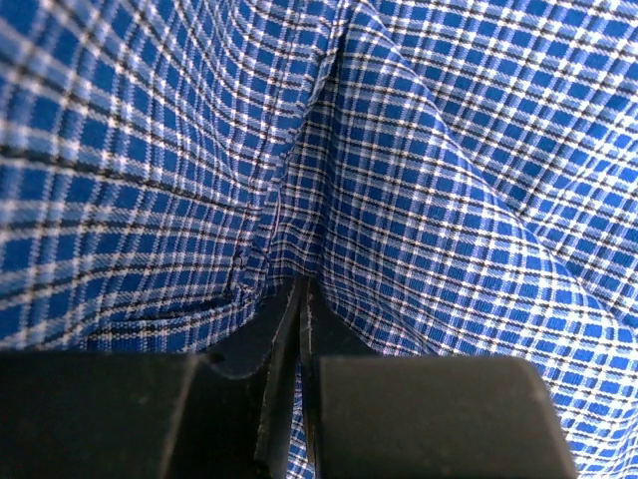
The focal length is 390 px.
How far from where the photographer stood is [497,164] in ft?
0.423

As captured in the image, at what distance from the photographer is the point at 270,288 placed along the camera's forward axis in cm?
13.4

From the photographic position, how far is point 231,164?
4.54 inches

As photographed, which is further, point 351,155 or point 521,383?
point 351,155

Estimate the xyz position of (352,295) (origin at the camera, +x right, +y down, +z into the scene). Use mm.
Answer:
(11, 17, 134)

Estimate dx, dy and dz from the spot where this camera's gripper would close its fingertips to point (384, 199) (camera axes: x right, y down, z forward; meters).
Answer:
(0.027, -0.031, -0.025)

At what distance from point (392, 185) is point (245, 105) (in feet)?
0.165

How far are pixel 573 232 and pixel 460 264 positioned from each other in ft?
0.150

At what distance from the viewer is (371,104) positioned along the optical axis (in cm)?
12.1

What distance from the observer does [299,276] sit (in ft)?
0.465

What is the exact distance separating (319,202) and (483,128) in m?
0.060

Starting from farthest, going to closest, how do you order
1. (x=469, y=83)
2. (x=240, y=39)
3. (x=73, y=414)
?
(x=469, y=83) > (x=240, y=39) > (x=73, y=414)

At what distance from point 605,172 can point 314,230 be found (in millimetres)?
99

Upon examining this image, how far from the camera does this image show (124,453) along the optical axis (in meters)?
0.032

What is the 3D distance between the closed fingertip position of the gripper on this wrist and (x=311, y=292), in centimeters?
2.2

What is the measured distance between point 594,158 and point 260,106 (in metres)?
0.109

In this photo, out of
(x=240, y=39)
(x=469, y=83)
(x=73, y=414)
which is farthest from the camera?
(x=469, y=83)

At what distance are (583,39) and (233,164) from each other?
0.114 m

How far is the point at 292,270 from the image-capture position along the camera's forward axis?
14.4 centimetres

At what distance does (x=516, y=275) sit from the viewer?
0.120 metres

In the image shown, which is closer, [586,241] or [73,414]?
[73,414]

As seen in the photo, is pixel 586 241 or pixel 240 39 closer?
pixel 240 39

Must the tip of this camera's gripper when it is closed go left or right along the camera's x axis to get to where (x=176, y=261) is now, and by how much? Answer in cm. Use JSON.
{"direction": "left", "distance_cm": 3.1}

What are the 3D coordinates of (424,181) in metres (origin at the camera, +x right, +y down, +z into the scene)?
(0.032, -0.020, 0.119)

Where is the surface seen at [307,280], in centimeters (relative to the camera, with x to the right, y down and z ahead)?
(-0.4, 1.3, 13.9)

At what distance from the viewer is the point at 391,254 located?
125mm
